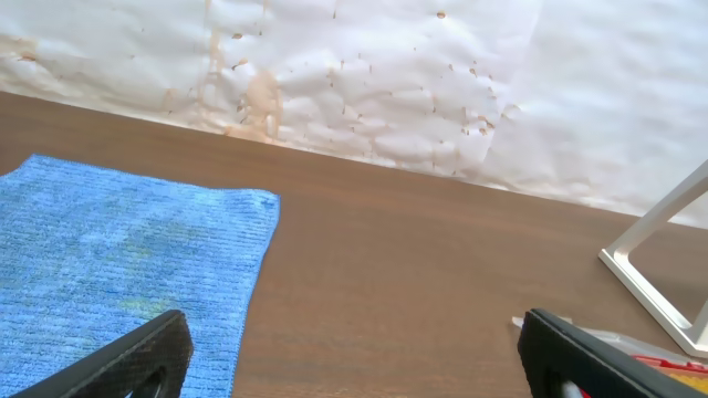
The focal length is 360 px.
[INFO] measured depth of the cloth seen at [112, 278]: 12 inches
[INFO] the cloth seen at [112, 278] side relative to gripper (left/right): left
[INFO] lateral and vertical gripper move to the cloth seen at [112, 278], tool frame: left by 8 inches, down by 5 inches
